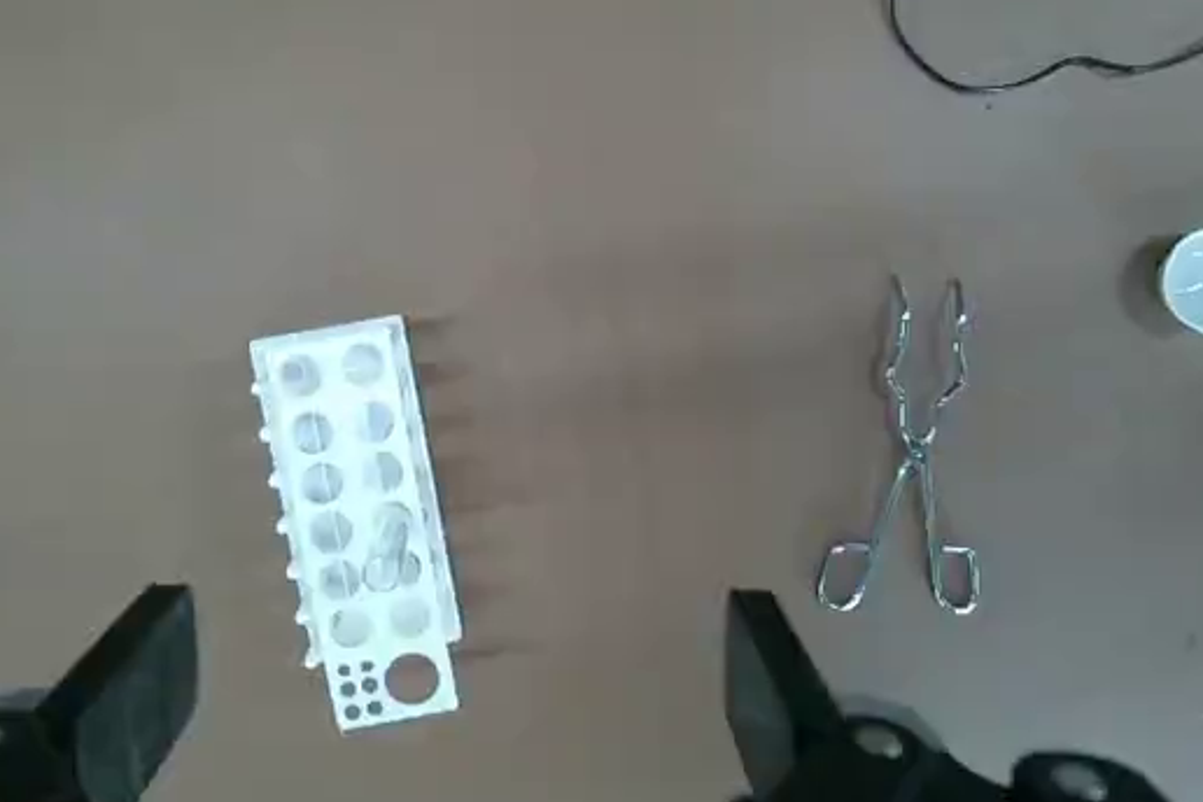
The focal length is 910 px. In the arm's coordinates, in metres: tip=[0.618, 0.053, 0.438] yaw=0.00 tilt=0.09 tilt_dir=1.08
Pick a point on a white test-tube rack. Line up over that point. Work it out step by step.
White test-tube rack: pixel (355, 518)
Going straight down, the gripper lands at: (485, 355)
Error right in the image ~ -0.072 m
Error up in the image ~ -0.081 m
Image right, in the arm's axes = (cos(yaw), sin(yaw)) = (cos(0.00), sin(0.00)) = (1.000, 0.000)
Image up, in the arm's axes = (-sin(yaw), cos(yaw)) = (0.000, 1.000)
Move = error right * image right + error up * image up = -0.072 * (1.000, 0.000) + (-0.081) * (0.000, 1.000) = (-0.072, -0.081) m
Target = tip + move = (0.618, 0.053) + (-0.072, -0.081) = (0.546, -0.028) m
Distance to move = sqrt((-0.072)**2 + (-0.081)**2) = 0.108 m
Lined up before the move (within 0.02 m)? 0.108 >= 0.02, so no
